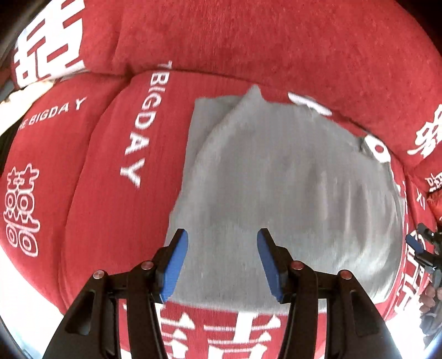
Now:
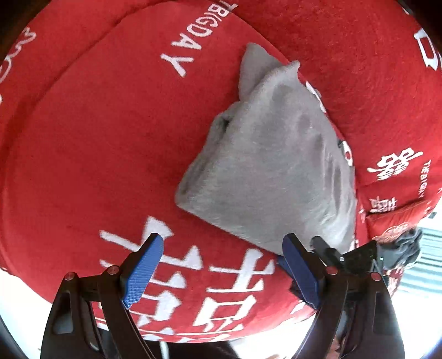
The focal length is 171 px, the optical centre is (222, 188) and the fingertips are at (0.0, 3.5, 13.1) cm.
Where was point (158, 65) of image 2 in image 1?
[119, 184]
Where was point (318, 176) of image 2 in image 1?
[315, 225]
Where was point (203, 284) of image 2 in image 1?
[203, 338]
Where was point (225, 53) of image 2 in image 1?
[171, 132]
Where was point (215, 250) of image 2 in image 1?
[204, 316]
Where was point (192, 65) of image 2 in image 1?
[144, 168]
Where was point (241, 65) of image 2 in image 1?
[189, 134]
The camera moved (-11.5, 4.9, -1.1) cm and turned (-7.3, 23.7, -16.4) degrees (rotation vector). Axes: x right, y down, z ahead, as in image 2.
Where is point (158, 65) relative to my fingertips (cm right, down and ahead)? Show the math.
Match in image 1: (119, 184)
Lens distortion: large, but it has little effect on this depth
With the camera's turn undone = (119, 184) rotated by (7.3, -23.7, 16.4) degrees = (-11, 97)
Disparity in x = -11 - 158 = -169 px
Pixels from centre = -11 - 222 = -233 px
Depth = (focal length * move right - pixels from centre * move ahead) / disparity = (171 * (-11.5) - (-233) * (-1.1)) / (-169) = (-1966.5 - 256.3) / (-169) = -2222.8 / (-169) = 13.2 cm
Right of the camera: about -6.5 cm
Down from the camera: about -12.5 cm
Offset = (right, down, depth) - fingertips = (-6.5, -12.5, 13.2) - (0.0, 3.5, 13.1) = (-6.5, -16.0, 0.1) cm
Is that point where the fingertips would close? no
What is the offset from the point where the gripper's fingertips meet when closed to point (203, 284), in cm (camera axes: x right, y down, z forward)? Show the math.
Match in image 1: (203, 338)
Lens distortion: too large to triangulate
Estimated depth: about 14.9 cm
Right of the camera: about -1.8 cm
Down from the camera: about 9.5 cm
Offset = (right, down, depth) - fingertips = (-1.8, 9.5, 14.9) - (0.0, 3.5, 13.1) = (-1.8, 6.0, 1.8) cm
Is that point where the fingertips would close? no
